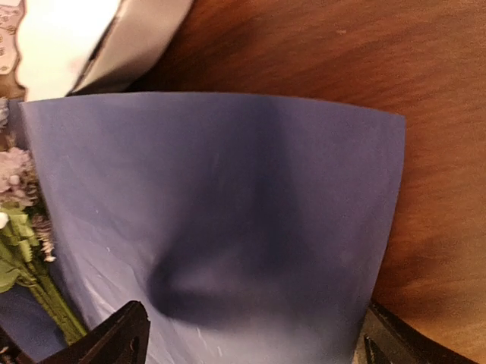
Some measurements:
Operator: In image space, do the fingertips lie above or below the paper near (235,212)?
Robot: Below.
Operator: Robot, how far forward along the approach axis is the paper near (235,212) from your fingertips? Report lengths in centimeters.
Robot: About 2.4 cm.
